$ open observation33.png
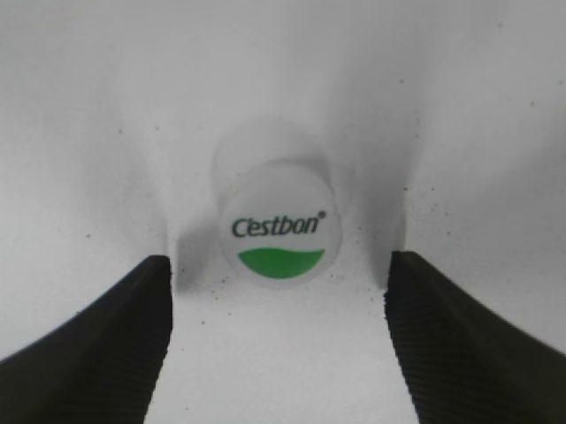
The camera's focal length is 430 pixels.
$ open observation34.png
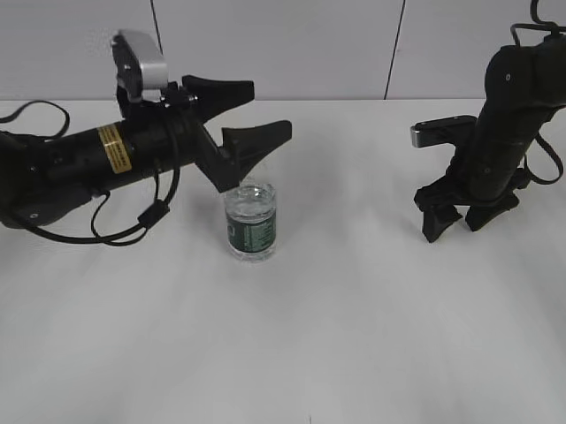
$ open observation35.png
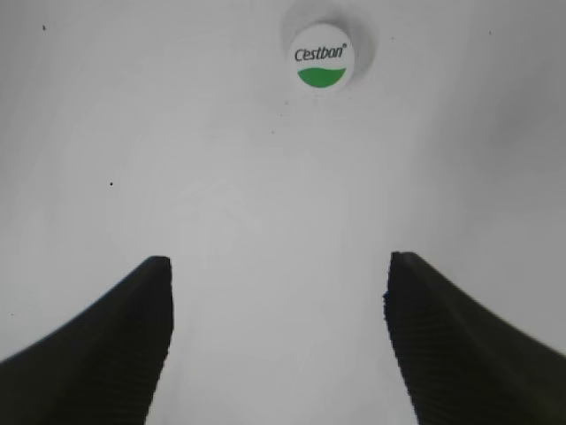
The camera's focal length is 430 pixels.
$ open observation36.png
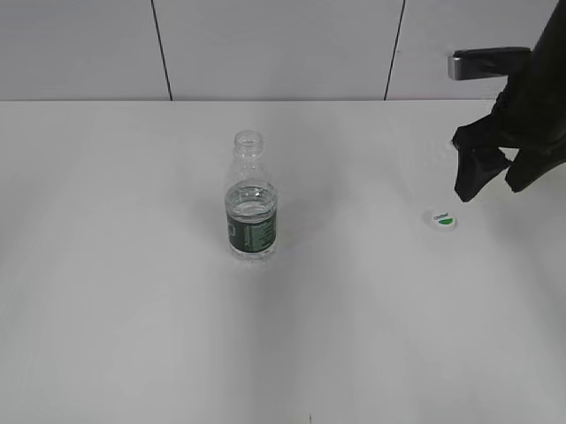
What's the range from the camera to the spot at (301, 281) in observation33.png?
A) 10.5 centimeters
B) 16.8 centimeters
A)

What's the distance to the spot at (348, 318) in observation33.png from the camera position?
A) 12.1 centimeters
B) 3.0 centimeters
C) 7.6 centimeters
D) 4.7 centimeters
A)

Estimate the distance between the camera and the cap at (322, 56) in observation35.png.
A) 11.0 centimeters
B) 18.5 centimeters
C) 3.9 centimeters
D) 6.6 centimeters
B)

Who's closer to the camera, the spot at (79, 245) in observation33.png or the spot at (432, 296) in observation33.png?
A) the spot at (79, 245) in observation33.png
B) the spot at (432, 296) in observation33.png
B)

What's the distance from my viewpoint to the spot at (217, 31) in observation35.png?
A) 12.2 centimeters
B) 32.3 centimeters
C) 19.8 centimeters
C)

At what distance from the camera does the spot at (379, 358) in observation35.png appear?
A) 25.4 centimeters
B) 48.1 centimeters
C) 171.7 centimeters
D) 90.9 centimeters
A)

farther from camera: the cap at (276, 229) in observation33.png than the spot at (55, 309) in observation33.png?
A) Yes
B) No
B)

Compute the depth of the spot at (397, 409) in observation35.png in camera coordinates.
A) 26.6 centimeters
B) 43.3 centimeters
A)

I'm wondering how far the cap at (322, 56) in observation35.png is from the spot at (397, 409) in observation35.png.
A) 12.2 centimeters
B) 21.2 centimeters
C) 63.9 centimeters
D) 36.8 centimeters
B)

